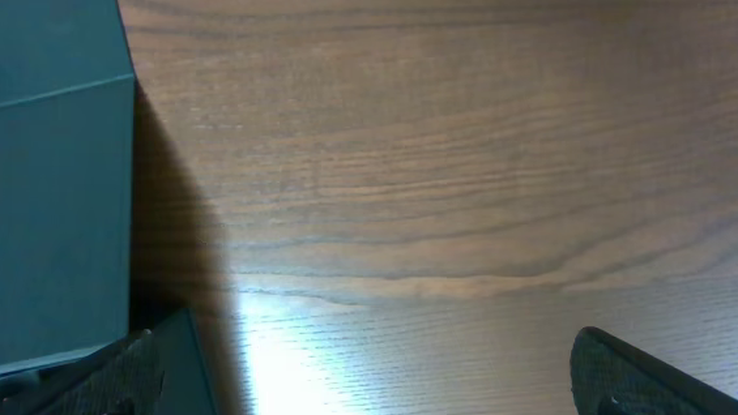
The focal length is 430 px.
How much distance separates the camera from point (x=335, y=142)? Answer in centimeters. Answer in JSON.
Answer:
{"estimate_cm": 29.7}
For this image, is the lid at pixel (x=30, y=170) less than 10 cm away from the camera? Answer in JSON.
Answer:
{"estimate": false}
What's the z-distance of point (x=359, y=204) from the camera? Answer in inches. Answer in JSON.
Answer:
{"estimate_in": 11.8}
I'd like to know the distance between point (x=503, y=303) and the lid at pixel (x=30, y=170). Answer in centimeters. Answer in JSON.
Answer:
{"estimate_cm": 33.5}
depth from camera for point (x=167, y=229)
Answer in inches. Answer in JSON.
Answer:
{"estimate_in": 11.8}
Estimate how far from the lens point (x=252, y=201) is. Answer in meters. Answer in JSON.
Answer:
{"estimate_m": 0.300}
